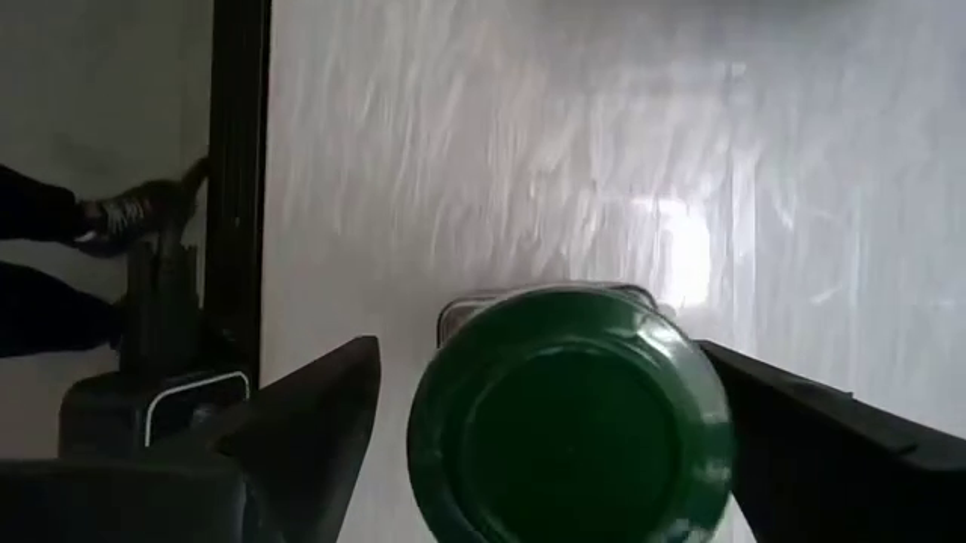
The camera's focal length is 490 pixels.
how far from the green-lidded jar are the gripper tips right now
The fingertips are 4.7 cm from the green-lidded jar.

